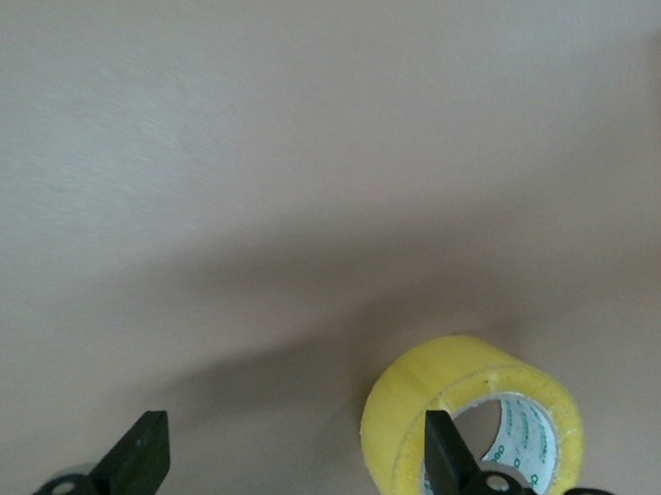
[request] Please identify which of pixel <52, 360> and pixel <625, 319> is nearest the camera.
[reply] Pretty sure it's pixel <52, 360>.
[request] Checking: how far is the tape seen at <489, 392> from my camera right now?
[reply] Depth: 20.7 centimeters.
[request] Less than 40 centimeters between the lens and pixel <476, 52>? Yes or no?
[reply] yes
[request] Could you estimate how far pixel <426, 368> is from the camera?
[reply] It's roughly 22.3 centimeters from the lens.
